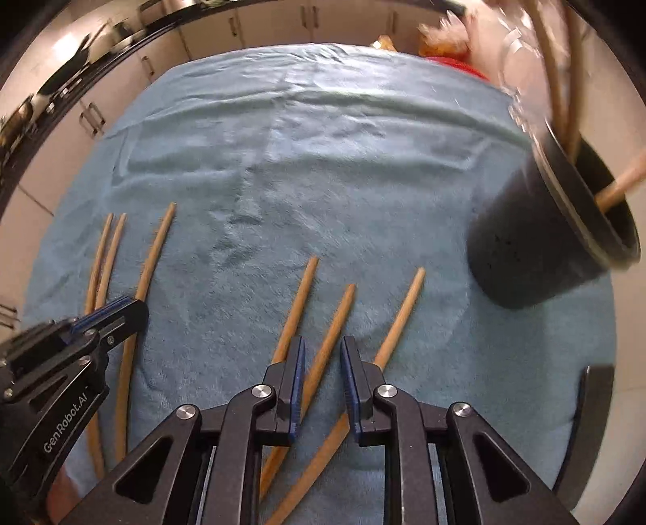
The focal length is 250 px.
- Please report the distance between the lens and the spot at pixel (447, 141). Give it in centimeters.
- Its depth is about 17.4 centimeters.
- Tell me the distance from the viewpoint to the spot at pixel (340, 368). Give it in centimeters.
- It's 12.1 centimeters away.
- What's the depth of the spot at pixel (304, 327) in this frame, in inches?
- Estimated at 5.1 inches.
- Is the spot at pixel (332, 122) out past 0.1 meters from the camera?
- yes
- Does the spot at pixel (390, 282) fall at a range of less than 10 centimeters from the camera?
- no
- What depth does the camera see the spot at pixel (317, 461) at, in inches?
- About 4.1 inches from the camera.
